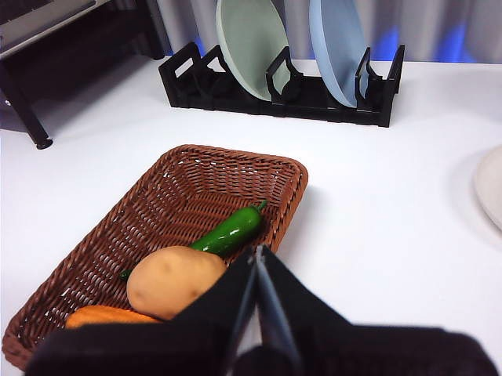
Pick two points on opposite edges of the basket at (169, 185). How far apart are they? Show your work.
Actual size ≈ 28.9 cm
Edges: (40, 286), (301, 164)
Size in pixels = √((301 - 40)² + (286 - 164)²) = 288 px
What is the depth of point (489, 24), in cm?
62.1
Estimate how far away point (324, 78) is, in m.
0.498
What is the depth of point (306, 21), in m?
0.735
